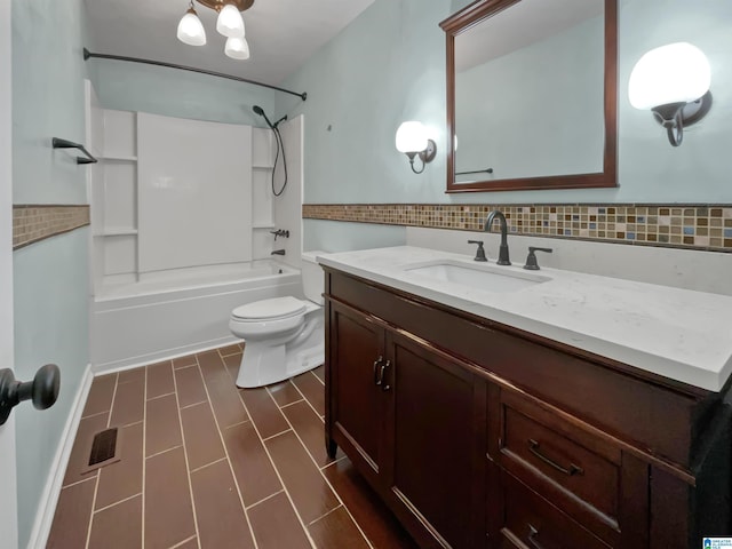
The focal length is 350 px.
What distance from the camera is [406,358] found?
1.08 metres

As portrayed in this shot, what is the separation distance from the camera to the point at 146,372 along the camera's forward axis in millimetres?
2424

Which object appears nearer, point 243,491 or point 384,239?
point 243,491

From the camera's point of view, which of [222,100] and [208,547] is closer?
[208,547]

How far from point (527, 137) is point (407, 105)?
0.79 metres

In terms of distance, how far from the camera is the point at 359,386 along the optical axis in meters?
1.32

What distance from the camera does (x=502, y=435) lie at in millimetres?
793

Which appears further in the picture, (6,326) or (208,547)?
(208,547)

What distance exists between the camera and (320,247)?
2.89 meters

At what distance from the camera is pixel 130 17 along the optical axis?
92.9 inches

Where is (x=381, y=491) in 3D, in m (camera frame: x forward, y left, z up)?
(1.23, -0.05, -0.76)

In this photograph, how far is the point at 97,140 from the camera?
2578 mm

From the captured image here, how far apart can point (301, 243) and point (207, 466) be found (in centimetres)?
201

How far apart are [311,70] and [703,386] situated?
10.4ft

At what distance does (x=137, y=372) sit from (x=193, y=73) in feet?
8.86

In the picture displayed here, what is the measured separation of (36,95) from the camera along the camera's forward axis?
4.12 feet

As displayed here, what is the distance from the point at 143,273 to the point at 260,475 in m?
2.44

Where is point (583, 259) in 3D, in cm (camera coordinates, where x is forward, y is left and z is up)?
(120, -74, 5)

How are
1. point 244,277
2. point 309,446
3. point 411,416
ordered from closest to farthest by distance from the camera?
point 411,416, point 309,446, point 244,277

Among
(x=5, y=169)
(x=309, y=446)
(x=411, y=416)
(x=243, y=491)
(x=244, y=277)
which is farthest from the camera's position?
(x=244, y=277)

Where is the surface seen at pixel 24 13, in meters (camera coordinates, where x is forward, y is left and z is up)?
(1.15, 1.11, 0.85)

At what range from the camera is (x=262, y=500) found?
1.37 metres

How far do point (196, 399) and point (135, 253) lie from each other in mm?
1793
